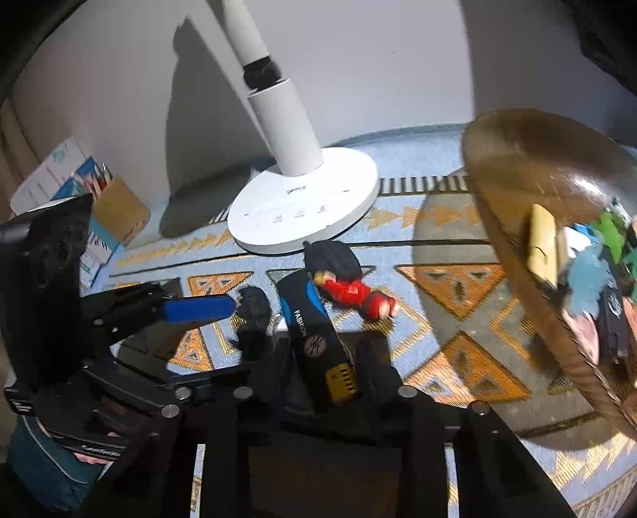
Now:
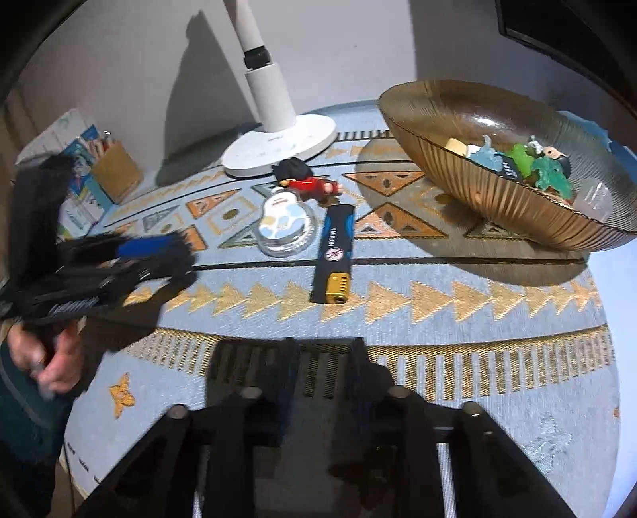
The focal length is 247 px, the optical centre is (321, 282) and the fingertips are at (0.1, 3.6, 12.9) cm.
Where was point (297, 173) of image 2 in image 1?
[339, 270]
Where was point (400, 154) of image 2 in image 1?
[471, 225]
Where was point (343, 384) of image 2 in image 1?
out of view
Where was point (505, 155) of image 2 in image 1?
[602, 244]
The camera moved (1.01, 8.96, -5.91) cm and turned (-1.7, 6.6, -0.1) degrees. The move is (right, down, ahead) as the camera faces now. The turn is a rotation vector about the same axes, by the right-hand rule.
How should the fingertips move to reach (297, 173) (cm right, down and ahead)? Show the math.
Match in image 1: (339, 270)
Lens distortion: too large to triangulate
Estimated depth ~ 19.7 cm
Right of the camera ~ -2.0 cm
Down from the camera ~ -9.4 cm
Offset = (right, down, depth) - fingertips = (-2.0, -9.4, 19.7) - (0.1, 3.6, 12.9) = (-2.1, -13.0, 6.8) cm
Between the fingers? no
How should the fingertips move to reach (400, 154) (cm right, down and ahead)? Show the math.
Match in image 1: (471, 225)
Lens distortion: too large to triangulate
Estimated depth ~ 22.6 cm
Right of the camera ~ 8.4 cm
Down from the camera ~ -13.6 cm
Offset = (right, down, depth) - fingertips = (8.4, -13.6, 22.6) - (0.1, 3.6, 12.9) = (8.3, -17.2, 9.7) cm
Between the fingers? no
